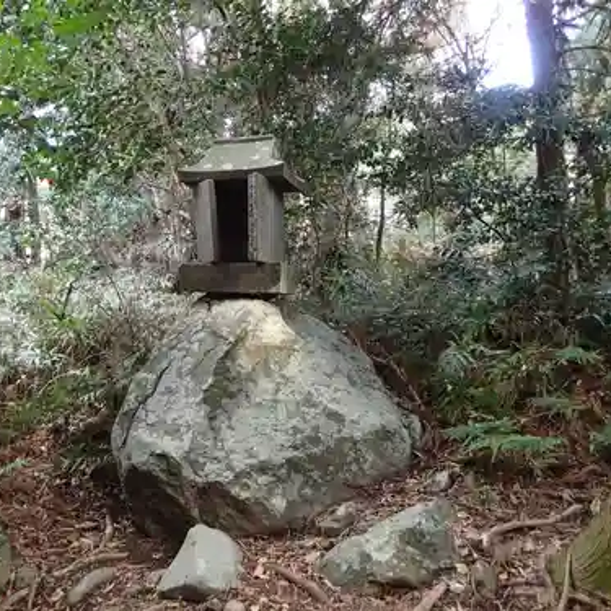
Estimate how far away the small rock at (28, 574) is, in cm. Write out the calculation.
Edge pixels: (15, 574), (39, 574)
True size ≈ 12.6 cm
Size in pixels = 39 − 15 = 24 px
Focal length ≈ 550 px
Distance = focal length × true size ÷ size in pixels = 550 × 12.6 ÷ 24 = 288.8 cm
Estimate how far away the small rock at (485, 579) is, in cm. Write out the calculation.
Edge pixels: (484, 561), (484, 597)
True size ≈ 15.3 cm
Size in pixels = 597 − 561 = 36 px
Distance = focal length × true size ÷ size in pixels = 550 × 15.3 ÷ 36 = 233.8 cm
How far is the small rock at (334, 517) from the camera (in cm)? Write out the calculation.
Edge pixels: (319, 532), (357, 506)
True size ≈ 25.6 cm
Size in pixels = √((357 − 319)² + (532 − 506)²) = 46 px
Distance = focal length × true size ÷ size in pixels = 550 × 25.6 ÷ 46 = 306.1 cm
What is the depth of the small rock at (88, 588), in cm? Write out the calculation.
Edge pixels: (66, 602), (116, 568)
True size ≈ 31.1 cm
Size in pixels = √((116 − 66)² + (602 − 568)²) = 60 px
Distance = focal length × true size ÷ size in pixels = 550 × 31.1 ÷ 60 = 285.1 cm
